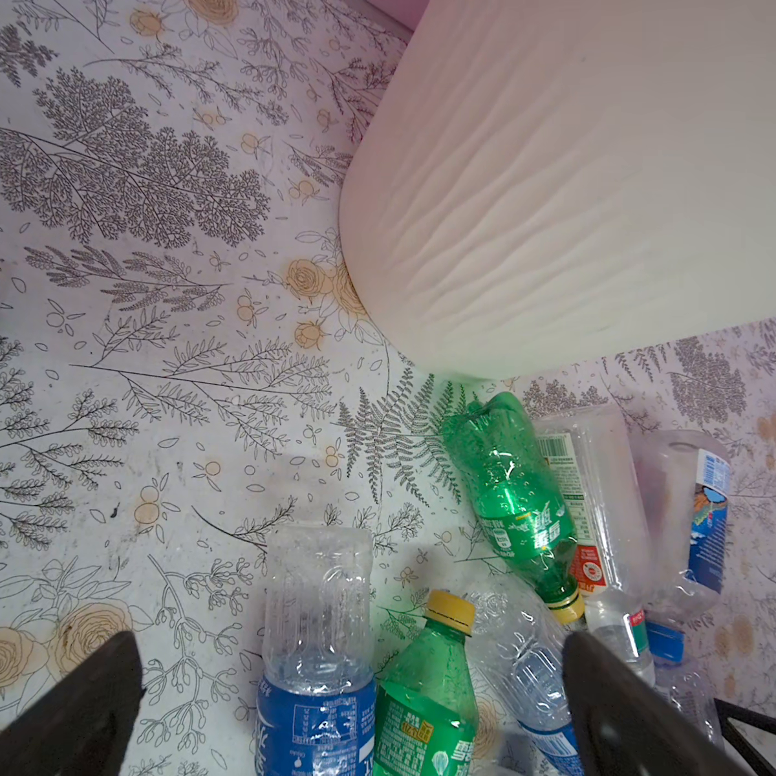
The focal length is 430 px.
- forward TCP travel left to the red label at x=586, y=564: 0.179 metres
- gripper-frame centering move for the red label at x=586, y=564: 0.177 metres to the right and 0.157 metres down
